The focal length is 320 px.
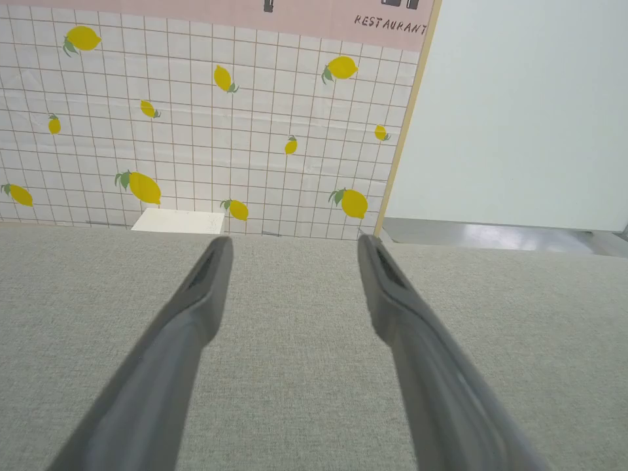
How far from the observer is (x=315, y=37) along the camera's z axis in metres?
0.731

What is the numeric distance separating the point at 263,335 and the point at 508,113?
3.787 ft

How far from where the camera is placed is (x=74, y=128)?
0.737m

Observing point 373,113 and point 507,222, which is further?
point 507,222

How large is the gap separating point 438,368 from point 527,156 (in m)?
1.344

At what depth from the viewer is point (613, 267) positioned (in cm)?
50.6

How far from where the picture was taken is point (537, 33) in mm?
965

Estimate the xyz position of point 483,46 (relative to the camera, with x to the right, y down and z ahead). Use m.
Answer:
(0.497, -0.557, 0.959)

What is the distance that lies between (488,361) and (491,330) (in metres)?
0.043

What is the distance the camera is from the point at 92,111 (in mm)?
725

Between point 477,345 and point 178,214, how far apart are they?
2.620ft

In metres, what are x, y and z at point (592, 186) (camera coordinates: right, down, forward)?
(1.056, -0.187, 1.286)

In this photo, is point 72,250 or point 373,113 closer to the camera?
point 72,250

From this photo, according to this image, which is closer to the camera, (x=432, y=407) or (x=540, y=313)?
(x=432, y=407)

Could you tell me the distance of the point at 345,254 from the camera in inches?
16.27

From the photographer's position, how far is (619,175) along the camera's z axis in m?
1.280

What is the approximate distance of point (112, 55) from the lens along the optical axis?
673 millimetres

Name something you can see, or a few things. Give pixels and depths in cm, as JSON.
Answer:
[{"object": "lemon-patterned tiled panel", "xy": [159, 131], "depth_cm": 77.6}]
